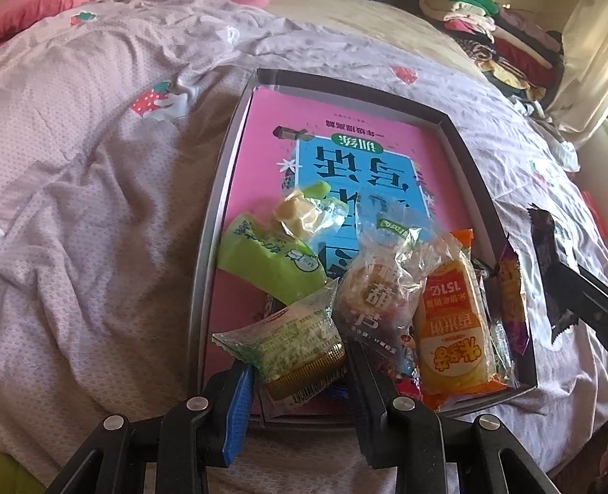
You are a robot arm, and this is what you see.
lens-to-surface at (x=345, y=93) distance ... 28.1 cm
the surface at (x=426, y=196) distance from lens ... 24.2 cm
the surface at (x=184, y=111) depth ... 25.0 cm
